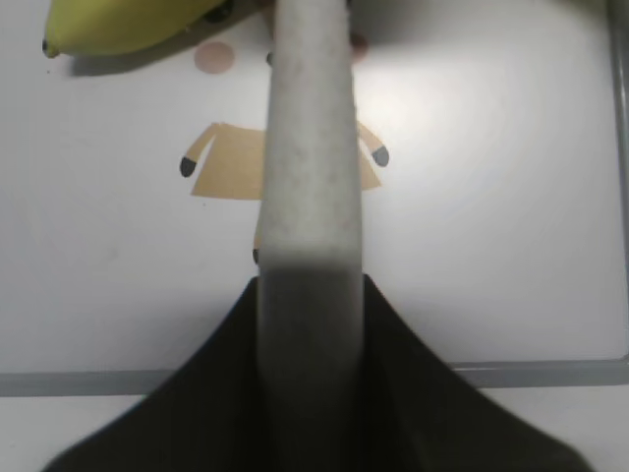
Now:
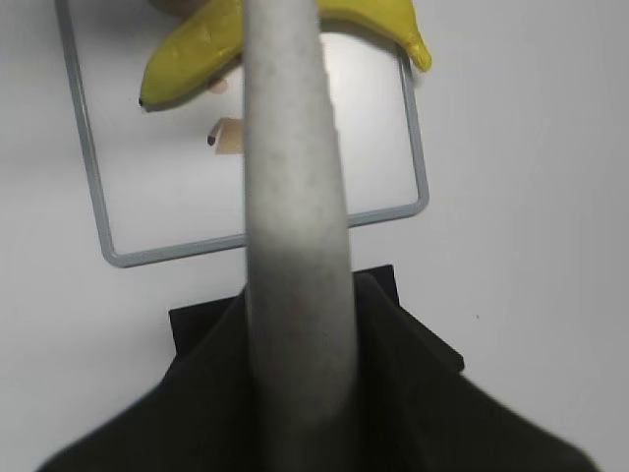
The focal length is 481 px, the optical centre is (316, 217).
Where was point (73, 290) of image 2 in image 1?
out of view
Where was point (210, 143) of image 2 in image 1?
[185, 171]
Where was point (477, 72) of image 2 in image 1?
out of view
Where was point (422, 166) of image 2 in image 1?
out of view
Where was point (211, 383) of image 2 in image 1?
on the gripper
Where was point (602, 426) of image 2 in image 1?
out of view
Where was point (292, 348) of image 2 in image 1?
moved
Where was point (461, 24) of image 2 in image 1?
out of view
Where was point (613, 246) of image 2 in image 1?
out of view
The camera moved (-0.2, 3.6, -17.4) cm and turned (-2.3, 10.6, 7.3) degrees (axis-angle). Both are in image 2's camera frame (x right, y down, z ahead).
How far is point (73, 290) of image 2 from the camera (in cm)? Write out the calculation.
In image 1: out of view, so can't triangulate
Estimated depth ≈ 32.7 cm
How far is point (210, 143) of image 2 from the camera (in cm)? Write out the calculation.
In image 1: (185, 171)
Lens distortion: small
Without the rotation = (185, 171) rotated by (2.3, -10.6, -7.3) degrees = (76, 172)
Disparity in x = 76 − 210 = -134 px
Pixels from centre = 76 − 316 = -240 px
Depth = (focal length × move right − pixels from centre × move ahead) ÷ disparity = (481 × (-0.2) − (-240) × (-17.4)) ÷ (-134) = (-96.2 − 4176) ÷ (-134) = -4272.2 ÷ (-134) = 31.9 cm
